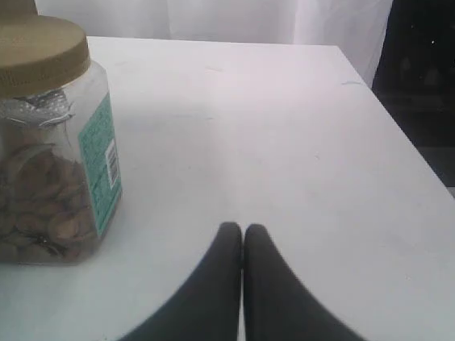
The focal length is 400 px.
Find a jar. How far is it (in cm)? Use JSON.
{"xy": [42, 132], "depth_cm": 24.3}
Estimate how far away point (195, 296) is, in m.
0.077
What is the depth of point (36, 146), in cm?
24.5
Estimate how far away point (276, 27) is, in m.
0.803
